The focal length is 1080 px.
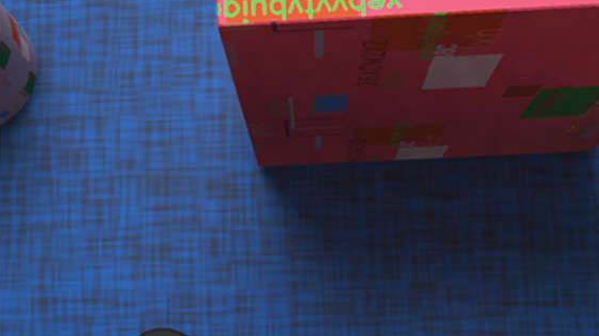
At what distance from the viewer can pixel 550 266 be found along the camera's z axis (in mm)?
666

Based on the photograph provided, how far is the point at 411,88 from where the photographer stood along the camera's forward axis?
0.50 meters

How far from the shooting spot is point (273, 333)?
2.168 feet

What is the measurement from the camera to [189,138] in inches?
26.91

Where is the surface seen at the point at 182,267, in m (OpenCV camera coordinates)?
(-0.073, 0.062, 0.669)

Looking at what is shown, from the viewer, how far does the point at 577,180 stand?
2.214ft

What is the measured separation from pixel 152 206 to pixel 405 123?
0.609 ft

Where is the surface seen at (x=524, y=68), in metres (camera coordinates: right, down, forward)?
(0.098, -0.044, 0.477)

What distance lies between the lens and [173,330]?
65.4cm

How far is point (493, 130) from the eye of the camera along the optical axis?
60.5cm

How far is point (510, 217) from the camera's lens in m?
0.67
